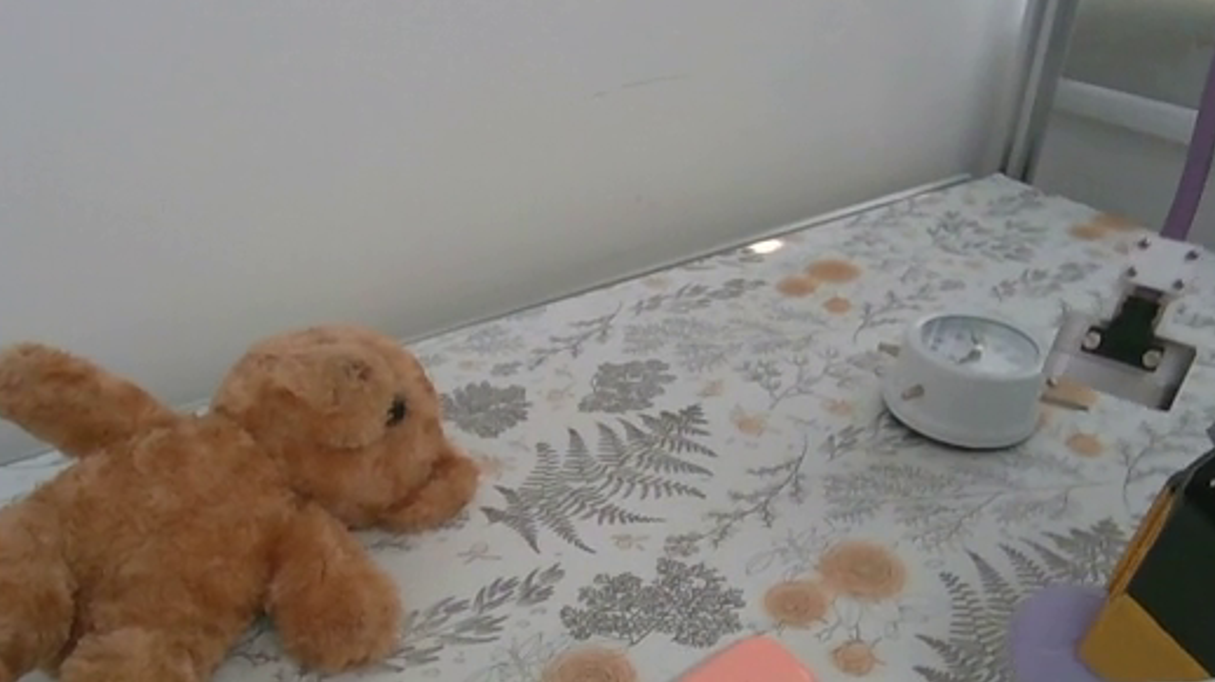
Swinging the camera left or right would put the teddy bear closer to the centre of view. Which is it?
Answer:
Left
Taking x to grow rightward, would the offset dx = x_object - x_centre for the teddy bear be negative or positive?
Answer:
Negative
